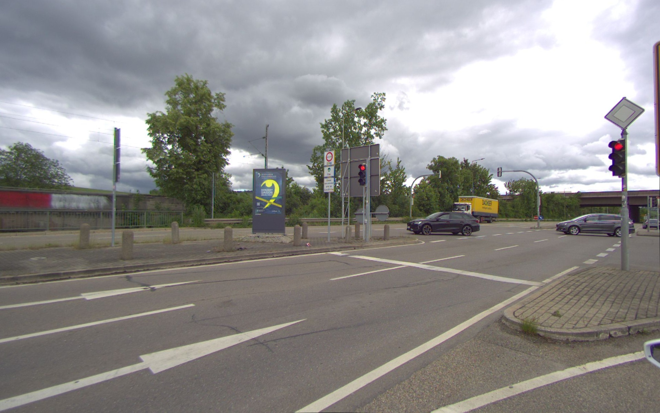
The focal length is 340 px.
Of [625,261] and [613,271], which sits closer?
[613,271]

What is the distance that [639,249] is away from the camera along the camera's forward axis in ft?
48.1

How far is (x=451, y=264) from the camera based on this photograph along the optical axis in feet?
29.7

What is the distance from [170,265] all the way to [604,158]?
11.6 metres

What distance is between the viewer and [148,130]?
2263cm

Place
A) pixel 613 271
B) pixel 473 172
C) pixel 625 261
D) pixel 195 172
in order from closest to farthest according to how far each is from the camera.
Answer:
pixel 613 271
pixel 625 261
pixel 195 172
pixel 473 172

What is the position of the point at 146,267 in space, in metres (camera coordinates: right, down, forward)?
(-4.37, 1.32, 7.96)

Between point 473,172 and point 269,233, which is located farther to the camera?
point 473,172

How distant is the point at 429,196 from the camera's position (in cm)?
5114

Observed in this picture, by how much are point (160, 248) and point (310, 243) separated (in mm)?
4870

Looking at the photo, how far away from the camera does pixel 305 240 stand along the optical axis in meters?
12.9

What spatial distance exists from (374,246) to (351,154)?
5.37 metres

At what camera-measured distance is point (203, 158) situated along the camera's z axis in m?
24.8

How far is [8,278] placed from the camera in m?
6.27

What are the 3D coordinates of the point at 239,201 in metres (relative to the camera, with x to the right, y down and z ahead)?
(-7.37, -0.56, 26.76)

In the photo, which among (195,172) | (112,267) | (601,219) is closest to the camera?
(112,267)

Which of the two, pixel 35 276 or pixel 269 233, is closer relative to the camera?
pixel 35 276

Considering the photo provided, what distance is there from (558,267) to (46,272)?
11993mm

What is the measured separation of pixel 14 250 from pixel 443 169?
171ft

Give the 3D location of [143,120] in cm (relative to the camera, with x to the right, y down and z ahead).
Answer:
(-1252, -561, 2236)

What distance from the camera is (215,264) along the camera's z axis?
8.41 metres

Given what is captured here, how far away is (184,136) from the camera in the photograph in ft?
76.3

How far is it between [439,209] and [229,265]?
166 feet
